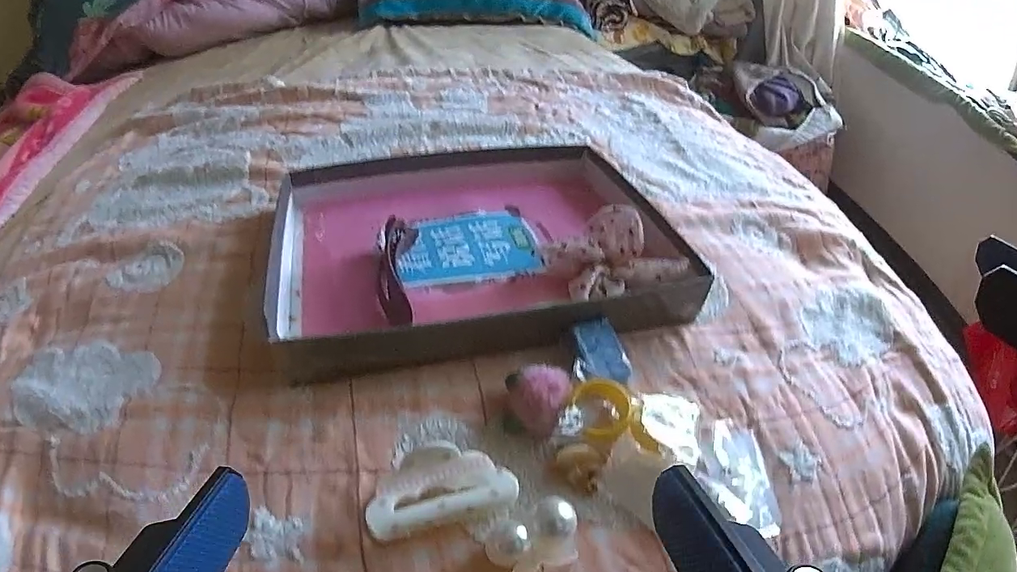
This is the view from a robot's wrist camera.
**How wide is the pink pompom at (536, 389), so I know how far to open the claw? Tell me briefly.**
3.5cm, roughly.

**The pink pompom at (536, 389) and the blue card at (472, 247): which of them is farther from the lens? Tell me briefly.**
The blue card is more distant.

